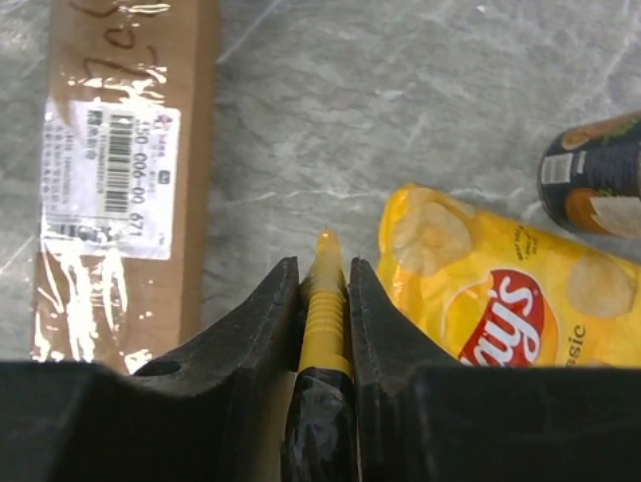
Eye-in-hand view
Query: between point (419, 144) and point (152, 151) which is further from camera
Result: Point (419, 144)
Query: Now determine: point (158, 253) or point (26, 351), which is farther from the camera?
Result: Point (26, 351)
